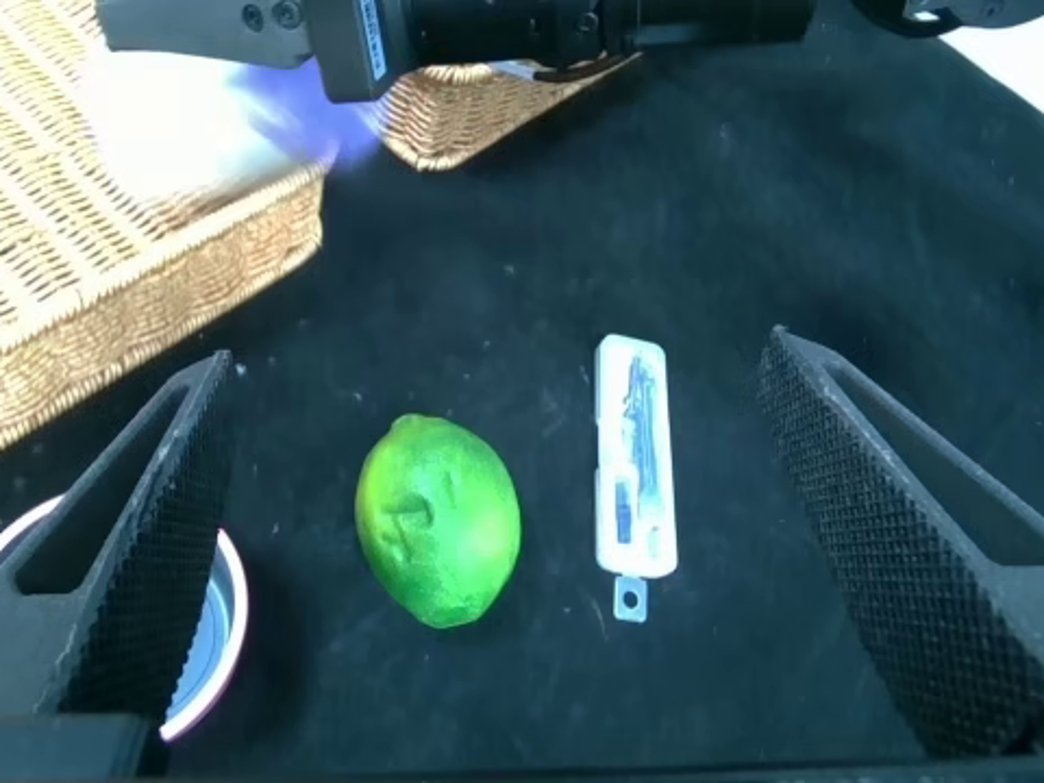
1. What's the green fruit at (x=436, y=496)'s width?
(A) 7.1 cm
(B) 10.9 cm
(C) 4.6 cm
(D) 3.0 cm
(A)
